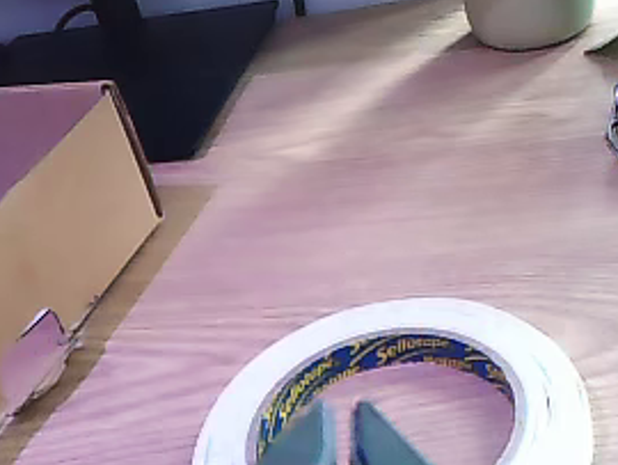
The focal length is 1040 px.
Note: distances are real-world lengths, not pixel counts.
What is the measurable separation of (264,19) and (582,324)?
1.115 feet

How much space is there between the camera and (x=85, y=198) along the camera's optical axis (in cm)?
39.9

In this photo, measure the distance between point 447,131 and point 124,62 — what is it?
0.744 feet

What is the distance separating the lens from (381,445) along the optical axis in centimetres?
11.6

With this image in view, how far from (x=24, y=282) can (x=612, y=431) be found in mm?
202

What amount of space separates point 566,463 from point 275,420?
0.300ft

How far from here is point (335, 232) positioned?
0.420 m

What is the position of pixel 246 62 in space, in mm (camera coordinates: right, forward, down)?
(-35, 572, -94)

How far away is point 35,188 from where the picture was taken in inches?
14.57

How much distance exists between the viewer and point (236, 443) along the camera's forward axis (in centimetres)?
31.4

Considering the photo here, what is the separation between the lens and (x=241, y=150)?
50.0cm

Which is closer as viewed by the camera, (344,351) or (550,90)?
(344,351)

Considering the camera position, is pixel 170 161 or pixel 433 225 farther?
pixel 170 161

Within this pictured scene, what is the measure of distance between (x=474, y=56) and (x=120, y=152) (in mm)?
202

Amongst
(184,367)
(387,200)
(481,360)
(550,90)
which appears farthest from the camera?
(550,90)

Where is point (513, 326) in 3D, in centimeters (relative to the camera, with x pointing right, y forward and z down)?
(6.5, 33.1, 3.0)

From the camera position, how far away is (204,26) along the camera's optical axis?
0.629m

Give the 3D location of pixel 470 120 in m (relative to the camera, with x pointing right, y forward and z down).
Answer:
(0.074, 0.473, -0.051)

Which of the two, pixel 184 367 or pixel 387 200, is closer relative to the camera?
pixel 184 367

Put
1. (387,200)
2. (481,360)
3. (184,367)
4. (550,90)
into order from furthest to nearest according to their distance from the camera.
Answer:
(550,90), (387,200), (184,367), (481,360)

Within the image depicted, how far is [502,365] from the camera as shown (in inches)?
12.46

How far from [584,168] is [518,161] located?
29 millimetres

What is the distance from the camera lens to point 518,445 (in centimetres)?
28.8
